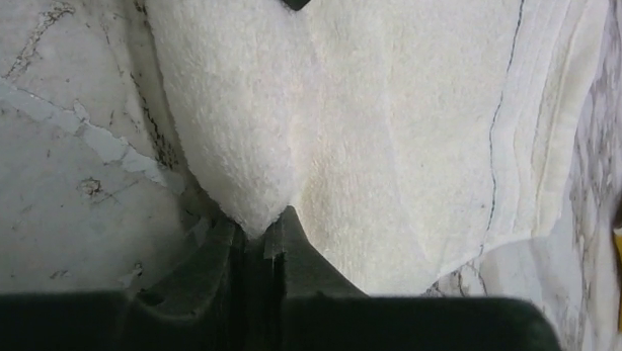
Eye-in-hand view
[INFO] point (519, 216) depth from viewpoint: 10 inches
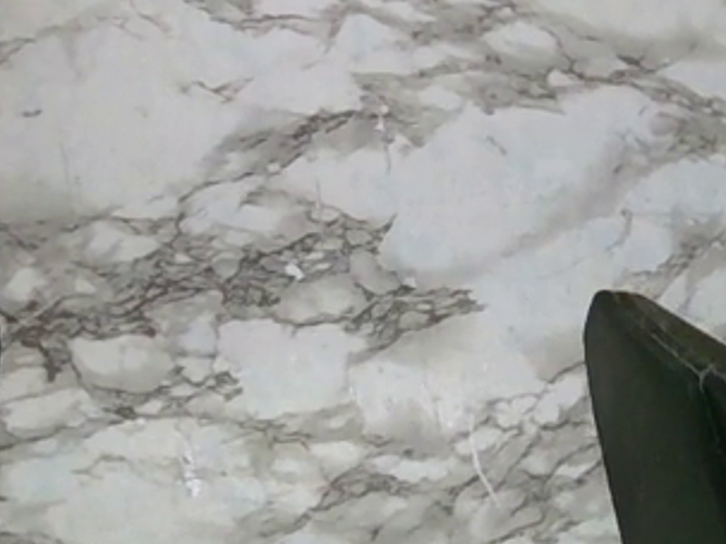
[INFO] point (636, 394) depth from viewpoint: 5 inches
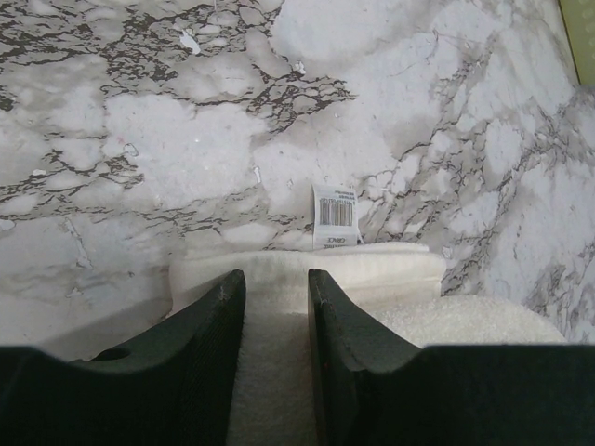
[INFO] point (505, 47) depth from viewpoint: 13 inches
